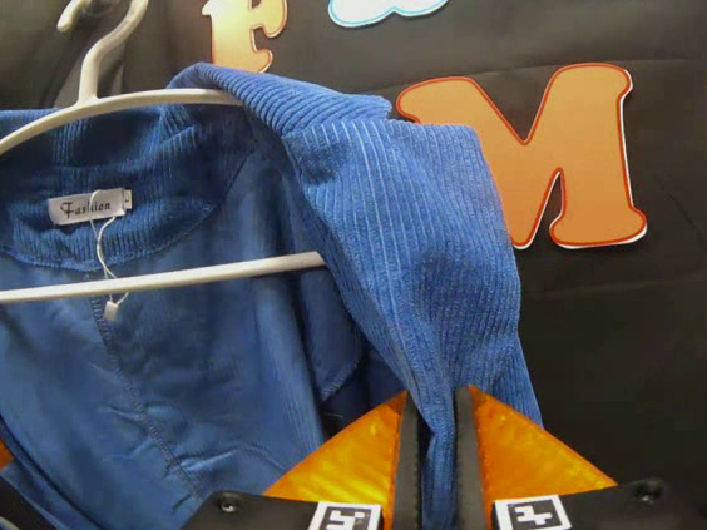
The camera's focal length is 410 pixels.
which is nearer, the point at [212, 239] or the point at [613, 112]
The point at [212, 239] is the nearer one.
which one closer to camera, the point at [139, 411] or the point at [394, 184]?
The point at [394, 184].
Does the point at [697, 142] fall at a range of less than 30 cm from the camera? (Y/N)
N
what is distance of the point at [149, 271] to the camera
Estimated at 20.8 cm.
From where this photo was taken, how far away is the point at [466, 3]?
Depth: 54.9 cm.
How far is the point at [466, 3] to the point at [149, 271]?
It's about 70.1 cm.
